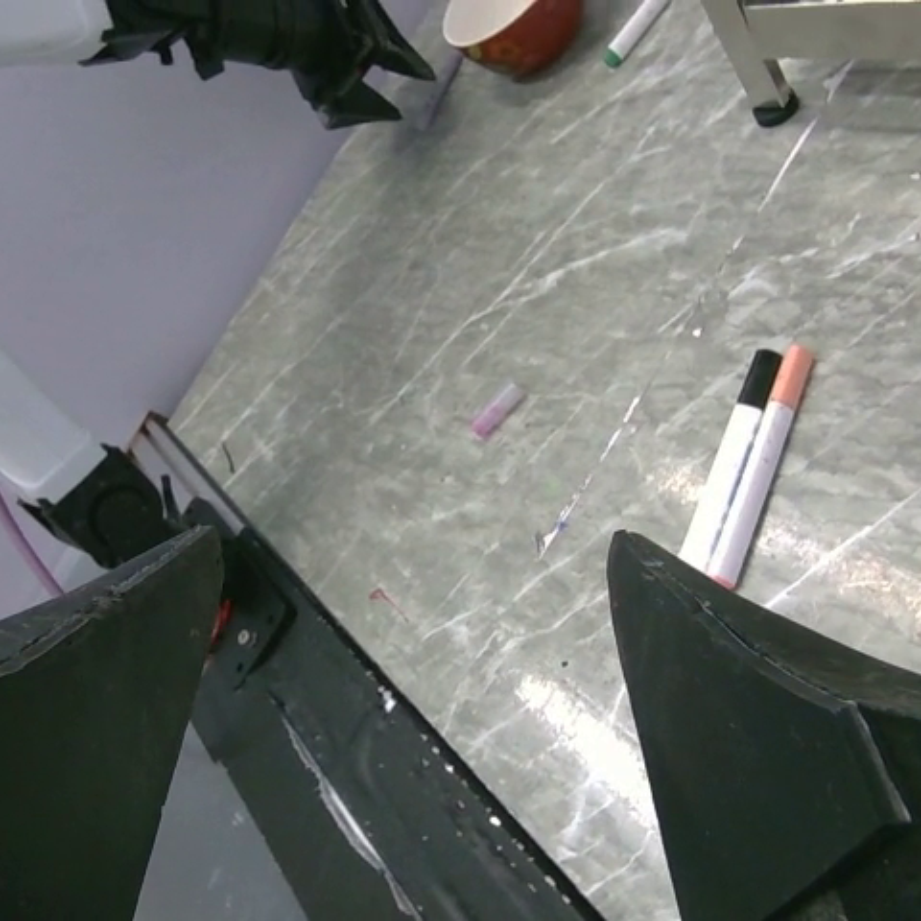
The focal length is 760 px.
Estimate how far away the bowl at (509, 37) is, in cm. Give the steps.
Real span ≈ 9.8 cm
Edges: (446, 39), (572, 39)
Span in pixels = 572 − 446 = 126 px
Depth = focal length × real span ÷ span in pixels = 760 × 9.8 ÷ 126 = 59.1 cm
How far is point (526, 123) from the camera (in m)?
0.582
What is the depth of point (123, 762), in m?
0.106
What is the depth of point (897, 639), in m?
0.283
